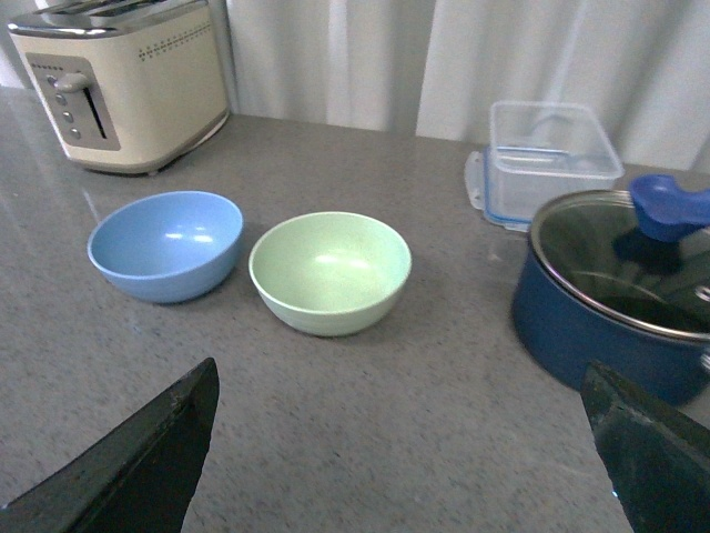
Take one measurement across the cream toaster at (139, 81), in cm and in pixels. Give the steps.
Actual size: about 24.0 cm
Edge pixels: (42, 101), (219, 65)
Size in pixels = sqrt((219 - 42)^2 + (101 - 65)^2) = 181 px
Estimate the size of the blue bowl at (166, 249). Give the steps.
Actual size: about 12.3 cm
Edge pixels: (88, 247), (239, 247)
Size in pixels = 239 - 88 = 151 px
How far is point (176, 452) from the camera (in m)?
0.080
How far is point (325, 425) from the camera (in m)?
0.303
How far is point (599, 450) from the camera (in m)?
0.094
